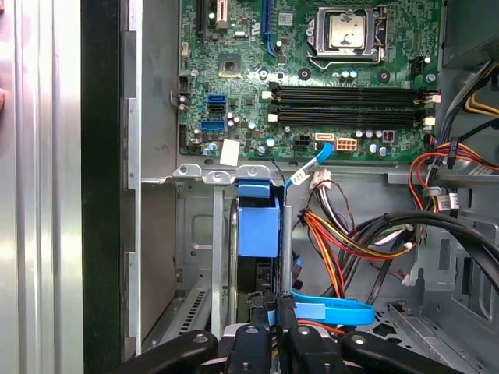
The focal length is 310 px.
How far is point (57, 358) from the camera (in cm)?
34.2
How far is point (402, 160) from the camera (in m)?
0.30
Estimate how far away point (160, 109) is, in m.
0.26
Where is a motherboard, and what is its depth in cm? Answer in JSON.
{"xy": [283, 77], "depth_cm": 29.7}
